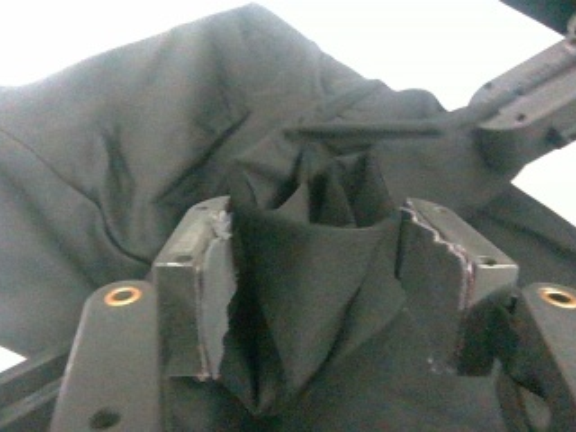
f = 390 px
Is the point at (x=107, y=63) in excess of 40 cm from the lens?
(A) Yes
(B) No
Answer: B
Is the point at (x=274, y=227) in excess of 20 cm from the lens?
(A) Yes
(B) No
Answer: B
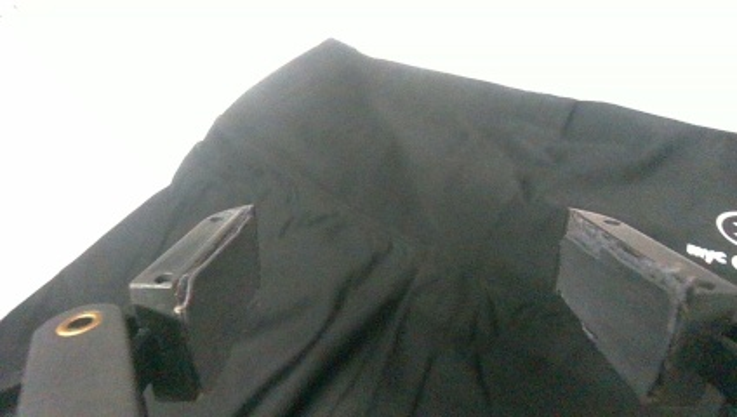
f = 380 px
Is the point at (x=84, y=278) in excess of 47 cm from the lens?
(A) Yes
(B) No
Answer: B
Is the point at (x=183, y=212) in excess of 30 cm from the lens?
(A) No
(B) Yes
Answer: A
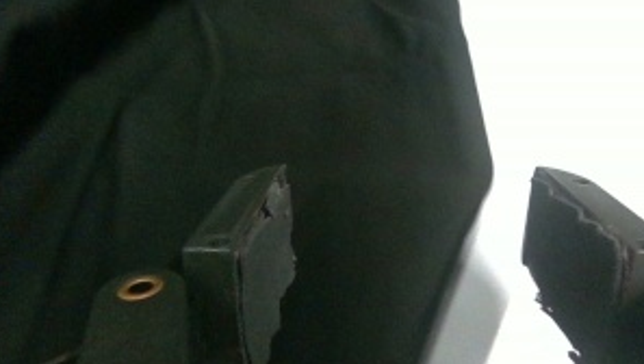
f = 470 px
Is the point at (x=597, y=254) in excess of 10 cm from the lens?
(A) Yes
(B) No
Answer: B
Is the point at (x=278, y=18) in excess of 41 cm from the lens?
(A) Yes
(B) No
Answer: B
